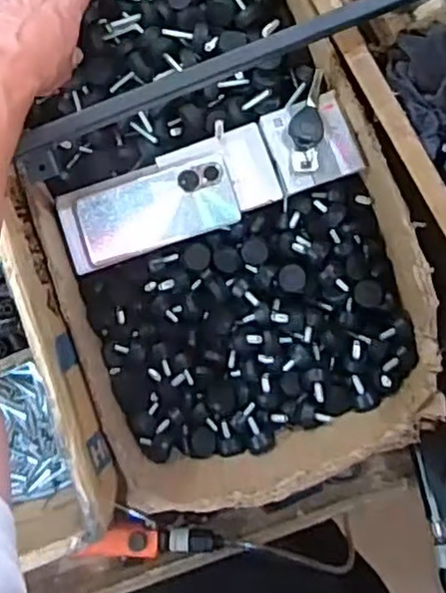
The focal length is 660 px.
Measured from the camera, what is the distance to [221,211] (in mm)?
671

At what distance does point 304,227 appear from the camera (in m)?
0.686

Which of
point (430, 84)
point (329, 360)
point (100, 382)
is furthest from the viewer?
point (329, 360)

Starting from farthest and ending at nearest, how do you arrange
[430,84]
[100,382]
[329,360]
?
[329,360]
[100,382]
[430,84]

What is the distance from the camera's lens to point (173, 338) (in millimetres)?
702

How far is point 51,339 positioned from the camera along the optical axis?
59.6cm

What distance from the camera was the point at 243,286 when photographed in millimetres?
693

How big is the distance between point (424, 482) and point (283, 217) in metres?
0.324

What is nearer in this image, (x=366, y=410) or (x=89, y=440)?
(x=89, y=440)

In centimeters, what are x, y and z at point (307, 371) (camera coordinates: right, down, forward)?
(8.5, 7.0, 70.7)

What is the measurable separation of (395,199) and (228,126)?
0.607ft

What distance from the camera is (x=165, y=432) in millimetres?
707

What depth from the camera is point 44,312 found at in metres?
0.599

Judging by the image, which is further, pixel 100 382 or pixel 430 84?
pixel 100 382

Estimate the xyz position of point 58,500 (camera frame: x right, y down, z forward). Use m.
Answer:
(-0.165, 0.196, 0.711)

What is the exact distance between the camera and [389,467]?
2.737ft

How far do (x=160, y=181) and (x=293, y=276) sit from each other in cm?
16.4

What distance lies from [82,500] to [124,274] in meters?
0.211

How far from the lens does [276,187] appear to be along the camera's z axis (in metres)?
0.675

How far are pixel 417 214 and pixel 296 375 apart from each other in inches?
8.28

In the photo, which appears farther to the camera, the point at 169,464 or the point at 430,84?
the point at 169,464

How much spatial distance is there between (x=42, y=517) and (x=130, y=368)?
15.8cm

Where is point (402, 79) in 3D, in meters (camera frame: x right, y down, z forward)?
(0.164, -0.197, 0.585)
